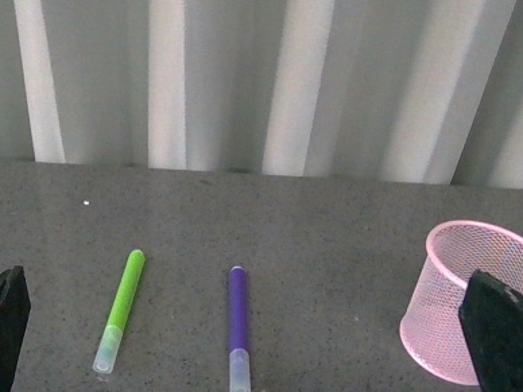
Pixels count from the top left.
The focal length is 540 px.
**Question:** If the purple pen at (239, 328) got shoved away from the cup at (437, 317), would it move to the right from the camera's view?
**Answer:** no

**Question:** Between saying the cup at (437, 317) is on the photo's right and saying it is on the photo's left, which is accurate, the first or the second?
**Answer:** the first

